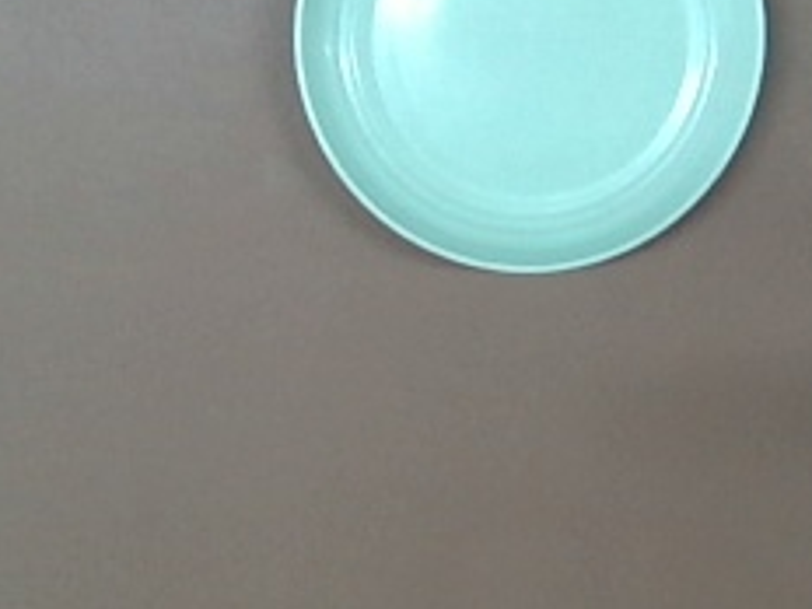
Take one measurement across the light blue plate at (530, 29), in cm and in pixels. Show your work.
Actual size ≈ 20.0 cm
Edges: (295, 36), (764, 36)
Apparent size = 764 - 295 = 469 px
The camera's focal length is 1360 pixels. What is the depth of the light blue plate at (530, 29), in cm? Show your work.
Distance = focal length · actual size / apparent size = 1360 · 20.0 / 469 = 58.0 cm
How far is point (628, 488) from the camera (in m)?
0.63
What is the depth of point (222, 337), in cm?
62.4
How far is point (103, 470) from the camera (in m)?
0.63
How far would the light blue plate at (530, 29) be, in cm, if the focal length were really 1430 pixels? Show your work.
Distance = focal length · actual size / apparent size = 1430 · 20.0 / 469 = 61.0 cm
